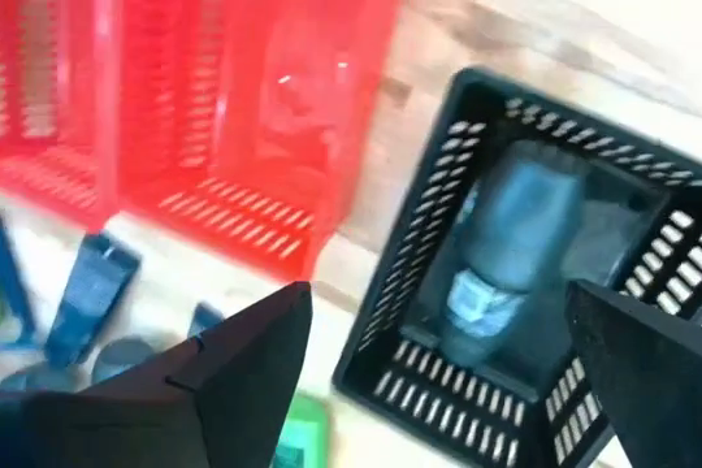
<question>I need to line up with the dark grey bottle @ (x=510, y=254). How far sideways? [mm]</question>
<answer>From here, 29 mm to the right.</answer>
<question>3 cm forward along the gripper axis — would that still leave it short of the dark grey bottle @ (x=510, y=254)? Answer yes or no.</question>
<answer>Yes.</answer>
